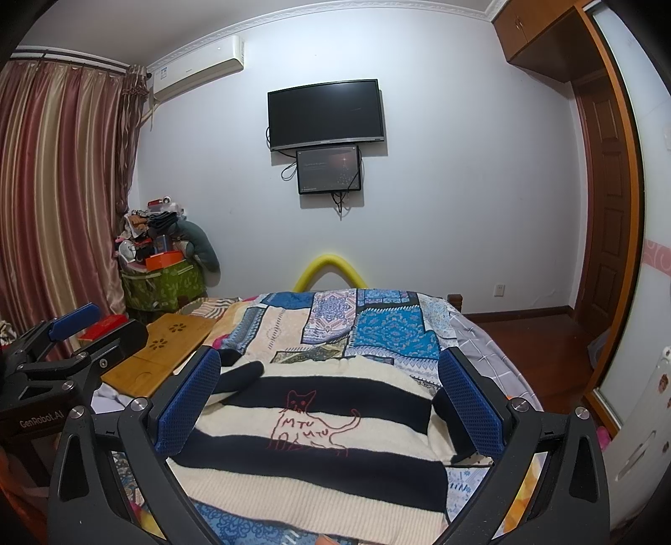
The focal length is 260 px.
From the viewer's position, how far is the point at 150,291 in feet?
4.999

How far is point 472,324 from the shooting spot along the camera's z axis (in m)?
0.776

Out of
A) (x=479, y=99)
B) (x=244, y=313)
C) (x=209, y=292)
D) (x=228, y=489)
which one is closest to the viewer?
(x=228, y=489)

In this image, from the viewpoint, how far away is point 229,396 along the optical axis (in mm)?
474

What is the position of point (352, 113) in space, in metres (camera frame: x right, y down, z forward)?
(0.155, -1.026, 1.377)

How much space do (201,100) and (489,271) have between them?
2.584 metres

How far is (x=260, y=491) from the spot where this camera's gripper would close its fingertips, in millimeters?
239

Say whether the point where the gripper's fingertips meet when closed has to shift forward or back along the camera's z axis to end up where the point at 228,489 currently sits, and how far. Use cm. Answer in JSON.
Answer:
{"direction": "forward", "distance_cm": 8.6}

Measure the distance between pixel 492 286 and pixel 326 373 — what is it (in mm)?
1681

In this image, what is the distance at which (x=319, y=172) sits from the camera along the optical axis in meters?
1.527

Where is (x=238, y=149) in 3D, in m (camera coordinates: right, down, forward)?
(-0.641, -0.928, 1.622)

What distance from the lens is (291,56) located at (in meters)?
1.347

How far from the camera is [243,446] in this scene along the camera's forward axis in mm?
306

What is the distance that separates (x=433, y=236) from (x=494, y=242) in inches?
19.13

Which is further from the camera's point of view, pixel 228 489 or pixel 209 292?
pixel 209 292

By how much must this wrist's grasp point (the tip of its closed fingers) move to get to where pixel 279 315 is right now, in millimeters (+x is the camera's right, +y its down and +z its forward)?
(-176, 99, 805)

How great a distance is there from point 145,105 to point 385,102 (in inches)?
84.04

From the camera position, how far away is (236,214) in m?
1.770

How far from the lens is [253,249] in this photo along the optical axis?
1.832 metres

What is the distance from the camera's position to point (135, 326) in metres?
0.118

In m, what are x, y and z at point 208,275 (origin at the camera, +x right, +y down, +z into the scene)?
(-0.965, -0.020, 1.950)

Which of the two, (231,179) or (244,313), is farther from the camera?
(231,179)

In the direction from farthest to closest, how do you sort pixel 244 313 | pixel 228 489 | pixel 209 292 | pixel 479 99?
1. pixel 209 292
2. pixel 479 99
3. pixel 244 313
4. pixel 228 489

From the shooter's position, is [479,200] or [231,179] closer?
[479,200]

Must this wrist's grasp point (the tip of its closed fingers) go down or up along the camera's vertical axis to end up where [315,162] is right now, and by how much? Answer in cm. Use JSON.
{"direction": "up", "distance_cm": 76.3}

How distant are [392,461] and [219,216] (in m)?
1.901

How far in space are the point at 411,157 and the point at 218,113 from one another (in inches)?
57.09
